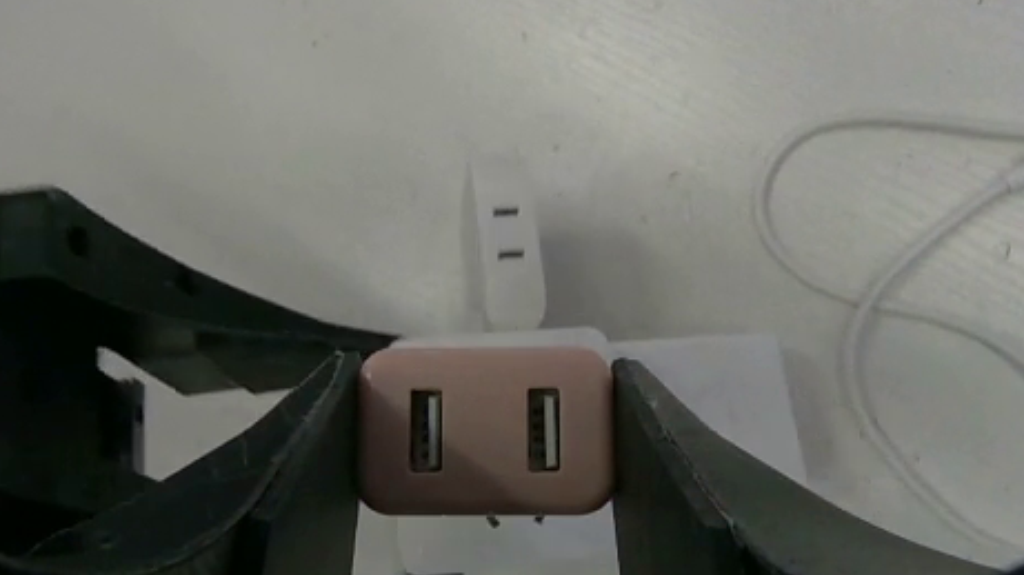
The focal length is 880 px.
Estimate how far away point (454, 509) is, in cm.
13.0
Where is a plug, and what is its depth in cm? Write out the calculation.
Pixel: (485, 429)
Edge pixels: (485, 347), (485, 513)
Size in the image = 513 − 347 = 166 px
Actual size ≈ 2.5 cm
Distance from the camera = focal length × actual size / size in the image = 880 × 2.5 / 166 = 13.3 cm
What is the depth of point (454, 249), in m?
0.329
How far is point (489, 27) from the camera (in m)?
0.326
